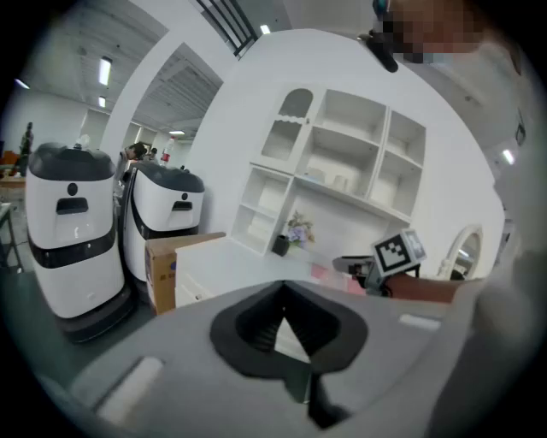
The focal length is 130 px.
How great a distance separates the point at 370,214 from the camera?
0.785 meters

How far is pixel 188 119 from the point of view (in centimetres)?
264.9

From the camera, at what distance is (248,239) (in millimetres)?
901

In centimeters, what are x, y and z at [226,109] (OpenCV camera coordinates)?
(-55.2, -116.6, 107.7)

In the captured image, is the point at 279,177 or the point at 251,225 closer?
the point at 279,177

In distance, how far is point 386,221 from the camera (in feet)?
2.452

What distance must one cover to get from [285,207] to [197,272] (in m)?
0.576

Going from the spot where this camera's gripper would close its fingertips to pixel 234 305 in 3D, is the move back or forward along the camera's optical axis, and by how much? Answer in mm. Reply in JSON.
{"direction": "back", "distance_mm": 44}

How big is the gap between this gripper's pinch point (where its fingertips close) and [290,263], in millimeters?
756

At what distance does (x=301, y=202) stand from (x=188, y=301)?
2.977 ft

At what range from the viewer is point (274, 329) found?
88 millimetres

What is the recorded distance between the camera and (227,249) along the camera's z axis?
0.686 meters

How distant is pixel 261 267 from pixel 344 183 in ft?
2.148

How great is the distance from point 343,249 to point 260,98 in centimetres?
151.0

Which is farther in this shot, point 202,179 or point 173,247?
point 202,179

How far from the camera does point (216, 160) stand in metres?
1.122

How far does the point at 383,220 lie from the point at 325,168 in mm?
552

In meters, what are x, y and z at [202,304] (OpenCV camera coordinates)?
(-0.047, 0.054, 0.065)

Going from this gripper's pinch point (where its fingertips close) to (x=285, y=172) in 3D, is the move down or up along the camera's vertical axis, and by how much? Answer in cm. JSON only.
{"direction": "up", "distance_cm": 30.5}

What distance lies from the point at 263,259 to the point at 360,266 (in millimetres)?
589

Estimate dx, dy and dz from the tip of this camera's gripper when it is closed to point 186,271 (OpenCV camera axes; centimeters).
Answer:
(-40.5, 18.0, 36.0)

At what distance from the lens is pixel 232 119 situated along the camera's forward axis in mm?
1054

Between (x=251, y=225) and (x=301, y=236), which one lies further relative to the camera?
(x=251, y=225)

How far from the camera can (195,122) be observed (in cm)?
266.5

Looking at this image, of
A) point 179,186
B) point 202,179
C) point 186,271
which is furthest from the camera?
point 202,179

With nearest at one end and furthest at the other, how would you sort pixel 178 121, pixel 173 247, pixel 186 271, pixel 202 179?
pixel 186 271 → pixel 173 247 → pixel 202 179 → pixel 178 121

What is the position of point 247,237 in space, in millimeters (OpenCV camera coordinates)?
(-225, 142, 932)
